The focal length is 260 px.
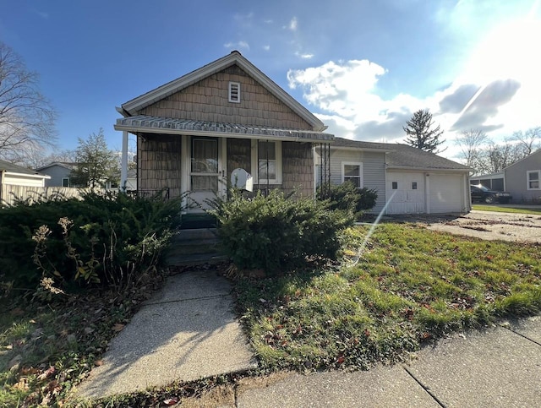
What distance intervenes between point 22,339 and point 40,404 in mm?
1222

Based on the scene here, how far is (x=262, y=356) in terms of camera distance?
2408mm

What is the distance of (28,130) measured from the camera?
917 inches

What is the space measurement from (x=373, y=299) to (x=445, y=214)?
565 inches

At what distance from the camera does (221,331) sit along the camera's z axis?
288 cm

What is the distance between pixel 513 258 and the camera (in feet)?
17.2

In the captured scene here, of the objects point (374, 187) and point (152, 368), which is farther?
point (374, 187)

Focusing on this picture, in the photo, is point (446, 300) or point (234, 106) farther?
point (234, 106)

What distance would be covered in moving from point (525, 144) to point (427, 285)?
170 feet

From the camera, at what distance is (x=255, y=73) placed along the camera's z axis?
8375 millimetres

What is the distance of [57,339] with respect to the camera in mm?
2682

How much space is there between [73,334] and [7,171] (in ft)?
64.0

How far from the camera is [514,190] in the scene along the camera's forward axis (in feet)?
81.1

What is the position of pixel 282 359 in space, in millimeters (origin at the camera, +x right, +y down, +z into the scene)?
(115, 1454, 2385)

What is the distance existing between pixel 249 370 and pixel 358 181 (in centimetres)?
1268

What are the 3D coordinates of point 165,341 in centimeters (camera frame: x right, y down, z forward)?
(-110, 145, 268)

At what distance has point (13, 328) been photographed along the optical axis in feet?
9.42

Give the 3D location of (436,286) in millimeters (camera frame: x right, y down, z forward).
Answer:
(2585, 1289, 3971)

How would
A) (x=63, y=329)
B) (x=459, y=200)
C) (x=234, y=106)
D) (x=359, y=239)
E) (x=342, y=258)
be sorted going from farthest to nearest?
1. (x=459, y=200)
2. (x=234, y=106)
3. (x=359, y=239)
4. (x=342, y=258)
5. (x=63, y=329)

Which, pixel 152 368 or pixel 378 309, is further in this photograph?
pixel 378 309

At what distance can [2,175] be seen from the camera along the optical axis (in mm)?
15273

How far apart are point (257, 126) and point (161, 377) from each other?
749cm

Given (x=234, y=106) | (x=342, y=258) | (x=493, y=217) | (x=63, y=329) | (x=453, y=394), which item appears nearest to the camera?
(x=453, y=394)
